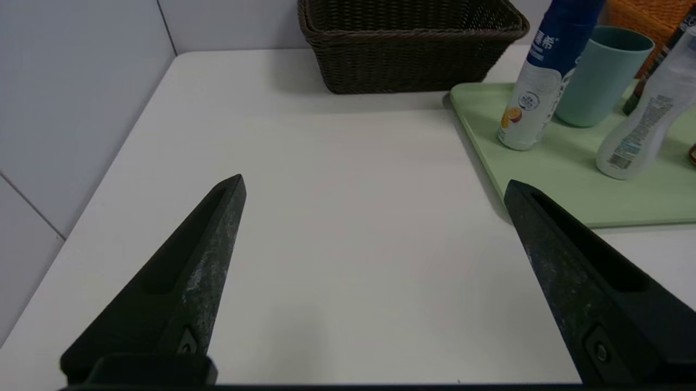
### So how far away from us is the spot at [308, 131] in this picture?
448 mm

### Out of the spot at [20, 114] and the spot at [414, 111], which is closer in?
the spot at [20, 114]

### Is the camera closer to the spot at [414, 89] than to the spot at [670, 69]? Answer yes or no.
no

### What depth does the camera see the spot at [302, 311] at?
280 mm

